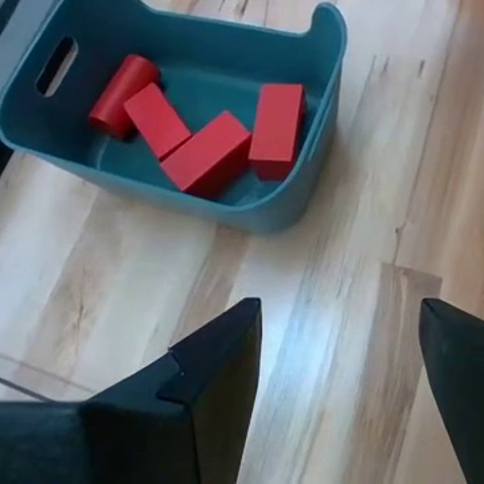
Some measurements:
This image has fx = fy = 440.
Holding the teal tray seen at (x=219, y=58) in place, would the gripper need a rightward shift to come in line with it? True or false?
false
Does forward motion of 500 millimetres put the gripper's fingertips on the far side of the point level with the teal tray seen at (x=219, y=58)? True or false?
true
